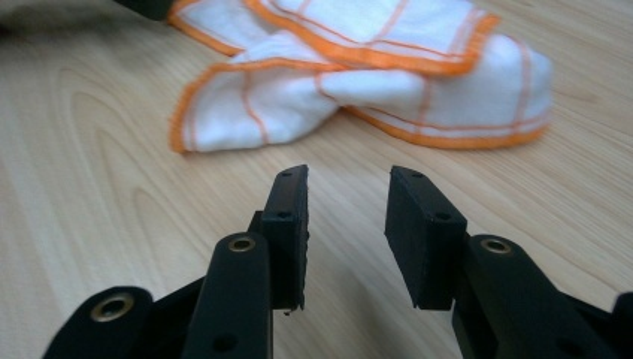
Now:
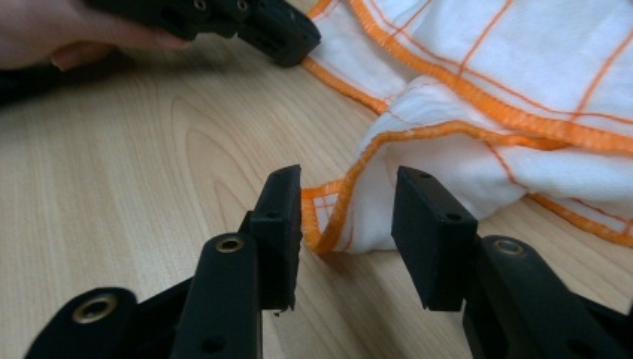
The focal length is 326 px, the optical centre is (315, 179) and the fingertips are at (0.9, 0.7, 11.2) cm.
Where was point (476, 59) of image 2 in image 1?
[310, 9]
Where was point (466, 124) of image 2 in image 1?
[284, 59]
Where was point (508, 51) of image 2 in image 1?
[331, 3]
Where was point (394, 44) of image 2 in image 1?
[258, 4]
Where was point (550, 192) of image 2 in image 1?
[355, 103]
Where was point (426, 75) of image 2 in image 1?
[282, 28]
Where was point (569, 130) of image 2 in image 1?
[365, 55]
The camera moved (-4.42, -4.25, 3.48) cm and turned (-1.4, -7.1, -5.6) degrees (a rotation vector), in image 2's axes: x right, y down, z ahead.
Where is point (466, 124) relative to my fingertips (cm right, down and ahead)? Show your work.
Match in image 1: (284, 59)
Lens distortion: small
Without the rotation = (284, 59) rotated by (1.4, 7.1, 5.6) degrees = (337, 50)
Shift in x = 337 − 466 = -129 px
Pixels from centre = 337 − 315 = 22 px
Depth = (focal length × move right − pixels from centre × move ahead) / shift = (326 × (-4.42) − 22 × 3.48) / (-129) = (-1440.92 − 76.56) / (-129) = -1517.48 / (-129) = 11.8 cm
Right of the camera = (x − centre x) × depth / focal length = (466 − 315) × 11.8 / 326 = 5.5 cm
Down from the camera = (y − centre y) × depth / focal length = (124 − 179) × 11.8 / 326 = -2.0 cm
Offset = (right, down, depth) − fingertips = (5.5, -2.0, 11.8) − (0.9, 0.7, 11.2) = (4.6, -2.7, 0.6) cm
Between the fingers? no
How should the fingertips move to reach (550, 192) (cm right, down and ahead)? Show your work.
Match in image 1: (355, 103)
Lens distortion: small
Without the rotation = (355, 103) rotated by (1.4, 7.1, 5.6) degrees = (405, 99)
Shift in x = 405 − 550 = -145 px
Pixels from centre = 405 − 315 = 90 px
Depth = (focal length × move right − pixels from centre × move ahead) / shift = (326 × (-4.42) − 90 × 3.48) / (-145) = (-1440.92 − 313.2) / (-145) = -1754.12 / (-145) = 12.1 cm
Right of the camera = (x − centre x) × depth / focal length = (550 − 315) × 12.1 / 326 = 8.7 cm
Down from the camera = (y − centre y) × depth / focal length = (192 − 179) × 12.1 / 326 = 0.5 cm
Offset = (right, down, depth) − fingertips = (8.7, 0.5, 12.1) − (0.9, 0.7, 11.2) = (7.8, -0.2, 0.9) cm
Between the fingers? no
